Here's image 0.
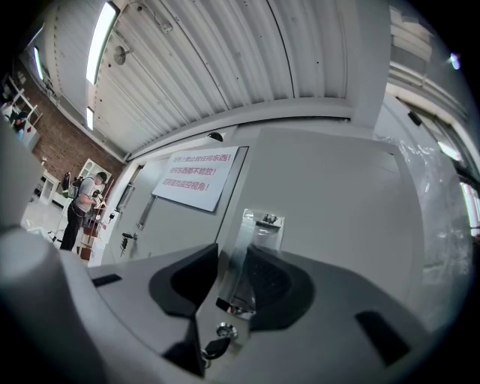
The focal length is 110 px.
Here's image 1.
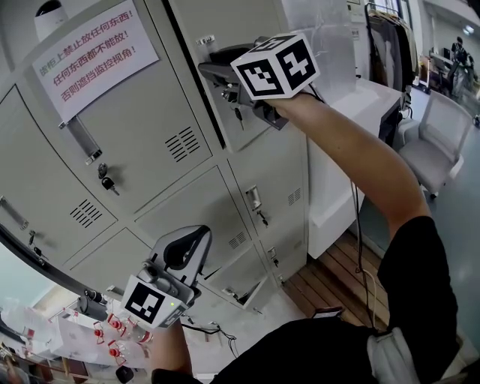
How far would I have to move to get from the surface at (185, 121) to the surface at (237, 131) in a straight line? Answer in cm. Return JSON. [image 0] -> {"answer_cm": 93.5}
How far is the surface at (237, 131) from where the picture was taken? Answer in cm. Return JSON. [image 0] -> {"answer_cm": 112.7}
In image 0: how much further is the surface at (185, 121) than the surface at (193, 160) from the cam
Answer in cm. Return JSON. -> {"answer_cm": 118.4}
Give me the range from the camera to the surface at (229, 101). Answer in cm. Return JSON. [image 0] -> {"answer_cm": 107.7}
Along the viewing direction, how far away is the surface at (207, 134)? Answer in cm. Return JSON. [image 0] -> {"answer_cm": 131.6}
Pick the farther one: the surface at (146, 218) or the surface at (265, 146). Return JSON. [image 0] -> {"answer": "surface at (146, 218)"}
